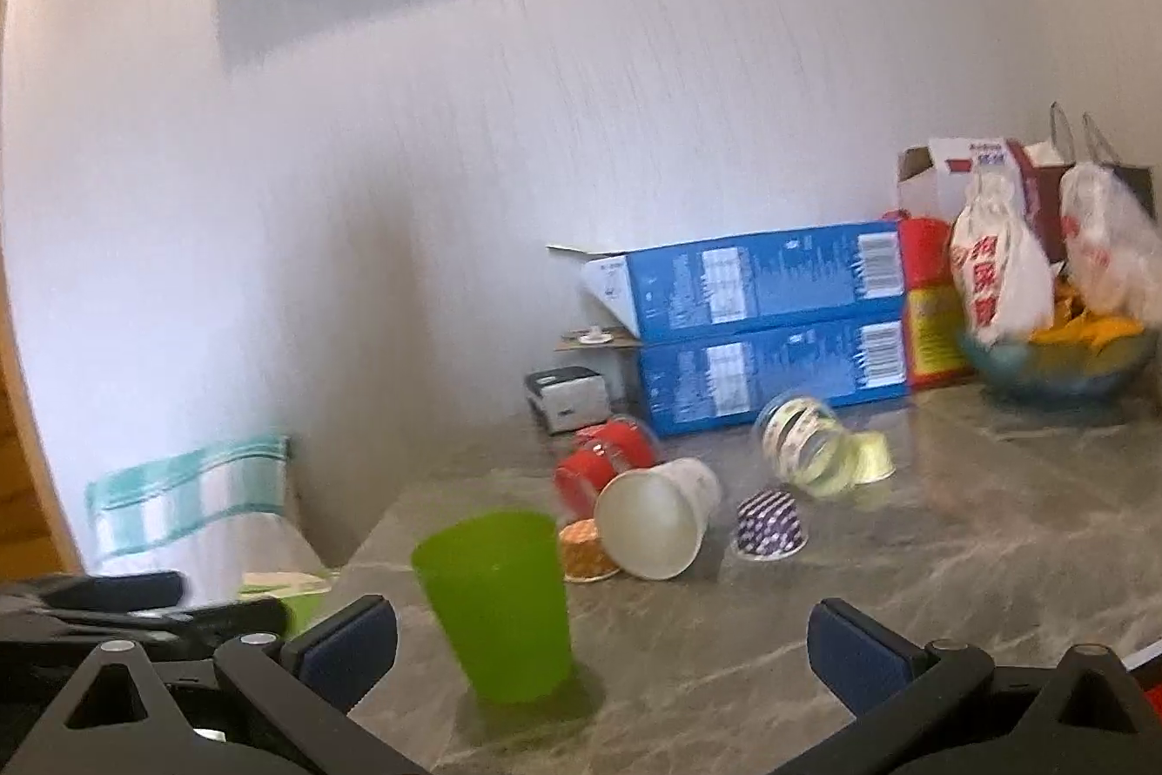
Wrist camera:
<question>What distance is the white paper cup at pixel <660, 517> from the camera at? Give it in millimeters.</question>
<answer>398 mm</answer>
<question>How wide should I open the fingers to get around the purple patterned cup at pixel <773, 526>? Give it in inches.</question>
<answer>1.8 in</answer>
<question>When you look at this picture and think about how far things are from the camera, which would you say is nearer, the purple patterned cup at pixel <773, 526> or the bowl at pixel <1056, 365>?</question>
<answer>the purple patterned cup</answer>
